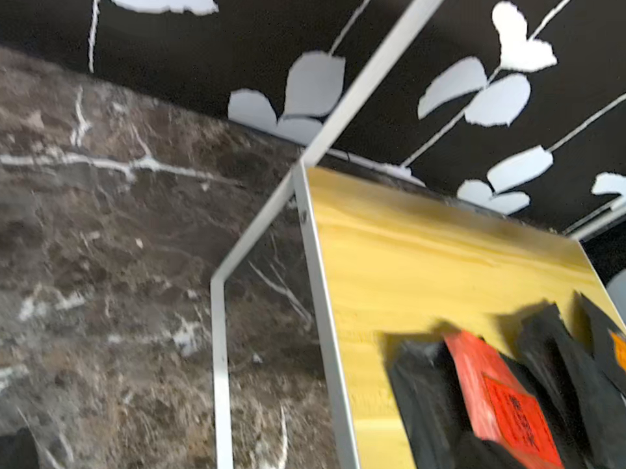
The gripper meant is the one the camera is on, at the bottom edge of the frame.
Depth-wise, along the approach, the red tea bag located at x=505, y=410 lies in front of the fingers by 0.092 m.
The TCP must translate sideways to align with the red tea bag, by 0.123 m right.
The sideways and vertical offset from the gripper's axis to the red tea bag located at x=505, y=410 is 0.123 m right and 0.096 m down.
